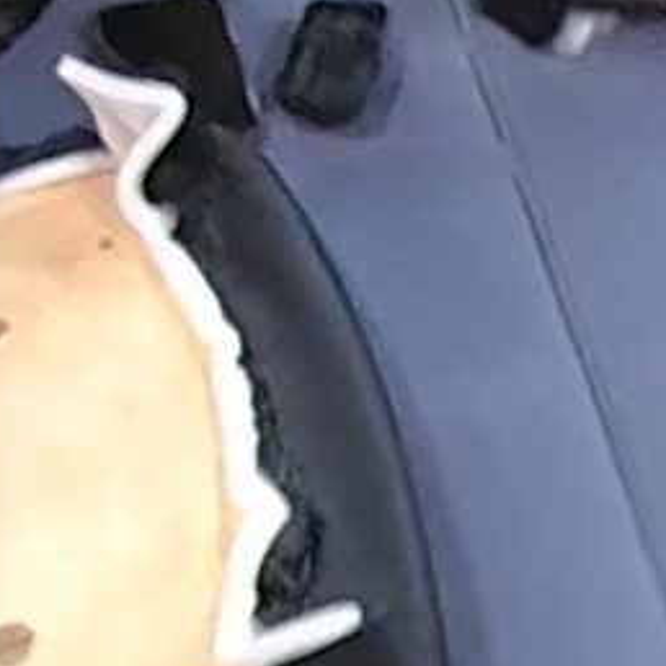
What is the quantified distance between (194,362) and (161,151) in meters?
0.130

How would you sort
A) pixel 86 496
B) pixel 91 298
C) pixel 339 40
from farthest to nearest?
pixel 339 40
pixel 91 298
pixel 86 496

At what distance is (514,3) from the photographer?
89.4 centimetres

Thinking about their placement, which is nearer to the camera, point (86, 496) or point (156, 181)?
point (86, 496)

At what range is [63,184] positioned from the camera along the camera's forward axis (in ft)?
2.514

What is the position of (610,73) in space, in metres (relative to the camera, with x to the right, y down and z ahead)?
(0.174, -0.163, 0.883)

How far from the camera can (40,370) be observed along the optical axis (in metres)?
0.667

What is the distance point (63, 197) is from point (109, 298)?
8.9 centimetres

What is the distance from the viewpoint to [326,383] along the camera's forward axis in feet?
2.158

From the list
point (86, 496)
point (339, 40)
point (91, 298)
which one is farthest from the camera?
point (339, 40)

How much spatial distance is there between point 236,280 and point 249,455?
0.129 meters

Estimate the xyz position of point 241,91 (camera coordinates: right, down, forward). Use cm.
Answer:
(-5.4, -14.3, 85.4)

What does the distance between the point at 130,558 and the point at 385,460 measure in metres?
0.117

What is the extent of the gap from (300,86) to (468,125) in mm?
106

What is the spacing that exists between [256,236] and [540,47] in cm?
25.8

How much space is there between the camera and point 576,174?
84.2cm

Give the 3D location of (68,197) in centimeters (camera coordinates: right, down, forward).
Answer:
(-13.6, -7.1, 76.0)

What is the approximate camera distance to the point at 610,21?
2.918 ft

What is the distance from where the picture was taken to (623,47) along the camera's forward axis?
890 millimetres

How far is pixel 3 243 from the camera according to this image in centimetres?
73.0

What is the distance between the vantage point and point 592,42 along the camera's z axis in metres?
0.889
